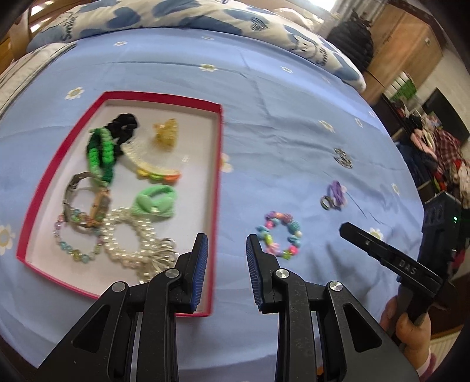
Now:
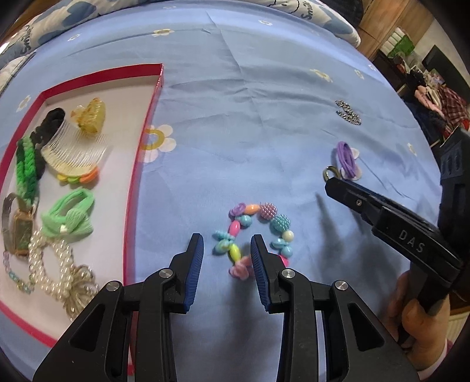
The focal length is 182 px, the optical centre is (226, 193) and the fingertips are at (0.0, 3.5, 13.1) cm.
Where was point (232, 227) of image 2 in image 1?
[268, 224]
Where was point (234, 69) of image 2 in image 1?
[266, 117]
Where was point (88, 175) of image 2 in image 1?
[173, 176]
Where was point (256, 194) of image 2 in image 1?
[281, 207]
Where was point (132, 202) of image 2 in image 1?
[217, 200]
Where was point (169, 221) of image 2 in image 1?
[230, 217]
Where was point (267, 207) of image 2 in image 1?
[287, 215]
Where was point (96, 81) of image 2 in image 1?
[161, 101]
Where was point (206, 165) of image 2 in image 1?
[251, 185]
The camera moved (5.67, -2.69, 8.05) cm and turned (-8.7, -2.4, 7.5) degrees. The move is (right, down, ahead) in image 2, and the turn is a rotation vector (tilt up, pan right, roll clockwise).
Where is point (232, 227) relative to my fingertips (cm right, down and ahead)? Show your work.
Match in image 1: (268, 224)
Lens distortion: small
Corrected for the turn = (268, 224) rotated by (8.7, 2.4, -7.5) degrees = (277, 190)
Shift in x = 277 − 232 = 45 px
Pixels from centre = 277 − 226 = 51 px
Depth = (focal length × move right − pixels from centre × move ahead) / shift = (182 × 5.67 − 51 × 8.05) / 45 = (1031.94 − 410.55) / 45 = 621.39 / 45 = 13.8 cm
Right of the camera = (x − centre x) × depth / focal length = (232 − 226) × 13.8 / 182 = 0.5 cm
Down from the camera = (y − centre y) × depth / focal length = (227 − 193) × 13.8 / 182 = 2.6 cm
Offset = (right, down, depth) − fingertips = (0.5, 2.6, 13.8) − (0.0, 3.5, 13.1) = (0.5, -0.9, 0.7) cm
Between the fingers? maybe
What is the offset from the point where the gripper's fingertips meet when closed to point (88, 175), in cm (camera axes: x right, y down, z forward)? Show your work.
Match in image 1: (173, 176)
Lens distortion: too large to triangulate
Depth by eye ≈ 11.6 cm
Right of the camera ≈ -11.3 cm
Down from the camera ≈ -1.4 cm
Offset = (right, down, depth) − fingertips = (-11.3, -1.4, 11.6) − (0.0, 3.5, 13.1) = (-11.3, -4.9, -1.5) cm
Between the fingers? no
